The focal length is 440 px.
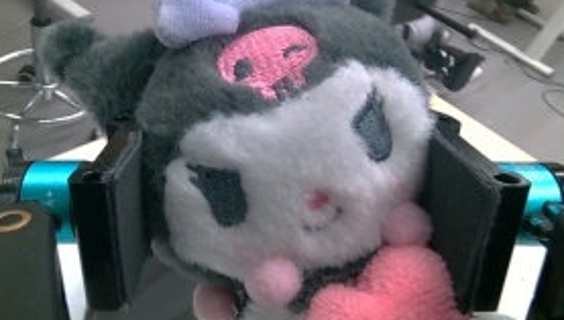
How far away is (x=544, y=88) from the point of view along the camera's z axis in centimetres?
236.9

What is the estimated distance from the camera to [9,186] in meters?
0.080

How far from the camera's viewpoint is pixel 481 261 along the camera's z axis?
0.261 feet

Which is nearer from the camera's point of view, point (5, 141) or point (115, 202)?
point (115, 202)

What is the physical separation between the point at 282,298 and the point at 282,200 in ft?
0.063

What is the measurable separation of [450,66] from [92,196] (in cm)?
198.1

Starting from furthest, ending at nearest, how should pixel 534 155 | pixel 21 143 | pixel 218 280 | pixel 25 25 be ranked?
pixel 534 155 > pixel 25 25 > pixel 21 143 > pixel 218 280

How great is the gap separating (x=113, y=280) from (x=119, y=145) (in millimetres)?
26

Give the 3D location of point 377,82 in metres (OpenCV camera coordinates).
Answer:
(0.019, -0.016, 0.091)

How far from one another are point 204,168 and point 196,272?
26 millimetres

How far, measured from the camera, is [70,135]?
45.41 inches

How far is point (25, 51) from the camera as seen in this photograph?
3.913 feet

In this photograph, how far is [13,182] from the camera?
3.18 inches

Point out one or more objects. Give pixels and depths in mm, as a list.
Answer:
- plush toy [286, 186]: 85 mm

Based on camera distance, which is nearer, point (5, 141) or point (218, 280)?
point (218, 280)

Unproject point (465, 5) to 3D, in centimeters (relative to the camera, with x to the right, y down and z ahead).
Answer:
(120.3, -102.7, 298.6)

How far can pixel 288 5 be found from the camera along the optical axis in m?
0.100

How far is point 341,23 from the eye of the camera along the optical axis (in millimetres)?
94
